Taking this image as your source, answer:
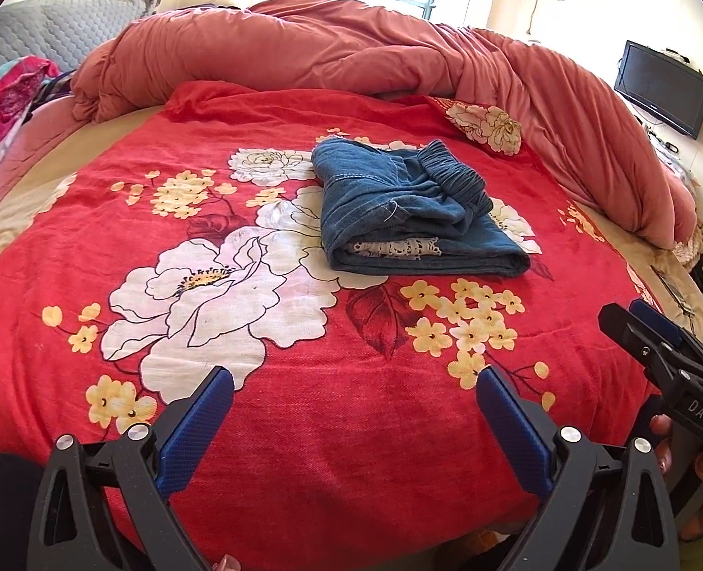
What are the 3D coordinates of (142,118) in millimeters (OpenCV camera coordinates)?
(-463, -372, 469)

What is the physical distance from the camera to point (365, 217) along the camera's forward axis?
0.617 ft

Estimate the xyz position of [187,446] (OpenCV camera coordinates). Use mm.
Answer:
(-49, 47, 70)

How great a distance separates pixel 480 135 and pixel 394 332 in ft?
1.679

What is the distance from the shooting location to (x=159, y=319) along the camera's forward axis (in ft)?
0.487

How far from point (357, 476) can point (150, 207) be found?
27.9 cm

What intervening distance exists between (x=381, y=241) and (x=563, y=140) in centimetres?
62.2

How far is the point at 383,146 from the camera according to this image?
1.410ft

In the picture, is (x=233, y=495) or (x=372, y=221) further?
(x=372, y=221)

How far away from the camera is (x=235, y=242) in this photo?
21.5cm

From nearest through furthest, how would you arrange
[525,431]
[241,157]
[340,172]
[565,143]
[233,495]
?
[525,431] < [233,495] < [340,172] < [241,157] < [565,143]

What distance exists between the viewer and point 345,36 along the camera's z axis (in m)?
0.504

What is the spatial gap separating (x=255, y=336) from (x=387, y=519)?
115 millimetres

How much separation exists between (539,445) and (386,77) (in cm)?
64.6

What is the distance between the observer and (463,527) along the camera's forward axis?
0.397 ft

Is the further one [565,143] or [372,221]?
[565,143]

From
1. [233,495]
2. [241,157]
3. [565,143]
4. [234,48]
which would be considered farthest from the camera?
[565,143]

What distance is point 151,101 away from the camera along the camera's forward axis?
19.85 inches

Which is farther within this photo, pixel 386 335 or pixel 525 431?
pixel 386 335

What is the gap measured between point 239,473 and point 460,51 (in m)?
0.769

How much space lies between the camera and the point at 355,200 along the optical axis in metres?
0.201

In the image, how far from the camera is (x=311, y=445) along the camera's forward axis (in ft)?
0.393

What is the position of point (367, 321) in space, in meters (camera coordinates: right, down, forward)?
(0.009, 0.021, 0.174)
